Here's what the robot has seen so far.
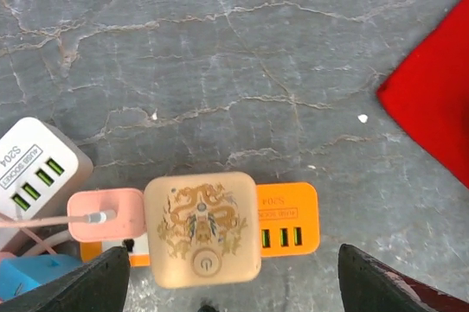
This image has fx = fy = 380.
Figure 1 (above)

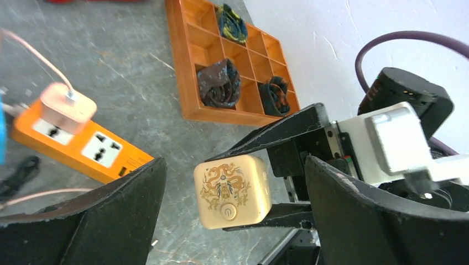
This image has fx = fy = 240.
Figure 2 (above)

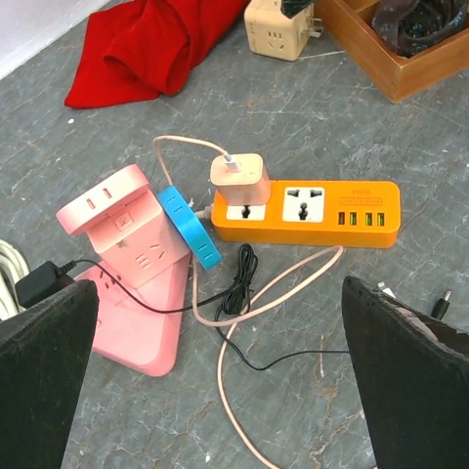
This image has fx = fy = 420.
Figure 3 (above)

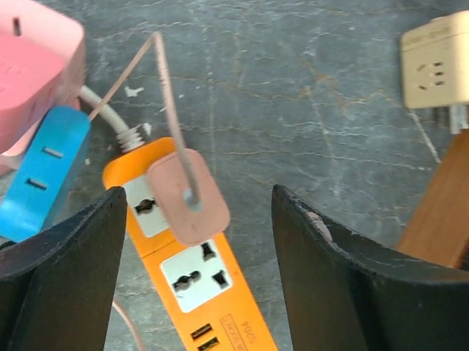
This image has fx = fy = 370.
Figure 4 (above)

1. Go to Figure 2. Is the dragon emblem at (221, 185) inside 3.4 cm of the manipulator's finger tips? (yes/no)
No
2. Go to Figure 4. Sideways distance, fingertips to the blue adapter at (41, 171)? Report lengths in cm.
Left 5.7 cm
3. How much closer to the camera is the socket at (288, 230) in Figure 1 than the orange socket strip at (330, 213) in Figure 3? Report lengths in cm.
10.2 cm
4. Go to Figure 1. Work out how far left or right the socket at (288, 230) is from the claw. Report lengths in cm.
Right 3.7 cm
